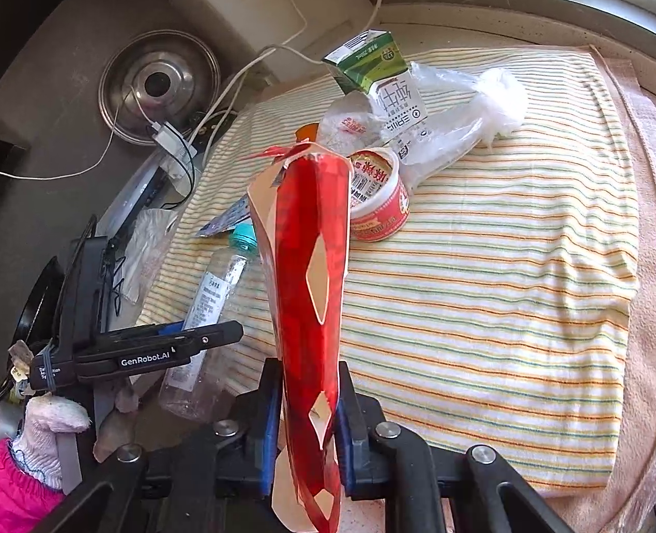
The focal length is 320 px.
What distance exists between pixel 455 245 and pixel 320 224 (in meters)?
0.160

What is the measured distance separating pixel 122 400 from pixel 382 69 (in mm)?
358

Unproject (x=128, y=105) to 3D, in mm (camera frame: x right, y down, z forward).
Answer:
(-453, -383, 565)

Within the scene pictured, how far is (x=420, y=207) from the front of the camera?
0.244 meters

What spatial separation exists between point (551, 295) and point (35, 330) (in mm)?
742

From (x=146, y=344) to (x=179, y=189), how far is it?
1.369ft

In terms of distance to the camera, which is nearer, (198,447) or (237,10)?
(198,447)

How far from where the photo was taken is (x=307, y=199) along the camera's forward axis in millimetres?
80

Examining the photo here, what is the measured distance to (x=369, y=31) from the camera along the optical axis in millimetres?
247

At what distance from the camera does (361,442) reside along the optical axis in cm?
7.3

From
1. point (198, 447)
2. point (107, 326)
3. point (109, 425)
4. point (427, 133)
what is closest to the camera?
point (198, 447)

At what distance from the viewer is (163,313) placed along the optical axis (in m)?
0.373

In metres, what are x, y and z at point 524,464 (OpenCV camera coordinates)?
(0.108, 0.103, 0.121)

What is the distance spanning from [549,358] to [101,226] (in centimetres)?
95.1

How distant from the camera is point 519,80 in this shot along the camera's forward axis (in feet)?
0.824

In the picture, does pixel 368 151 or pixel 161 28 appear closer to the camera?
pixel 368 151

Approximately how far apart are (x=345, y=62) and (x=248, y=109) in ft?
1.196

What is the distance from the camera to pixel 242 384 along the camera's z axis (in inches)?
10.46

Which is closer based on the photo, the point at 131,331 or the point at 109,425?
the point at 109,425

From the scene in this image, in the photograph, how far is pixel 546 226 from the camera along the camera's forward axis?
0.588 ft

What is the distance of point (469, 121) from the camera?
0.215m

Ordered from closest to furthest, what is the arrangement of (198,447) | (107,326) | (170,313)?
(198,447)
(170,313)
(107,326)

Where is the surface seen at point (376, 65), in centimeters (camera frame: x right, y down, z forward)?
(4.8, -18.6, 25.1)
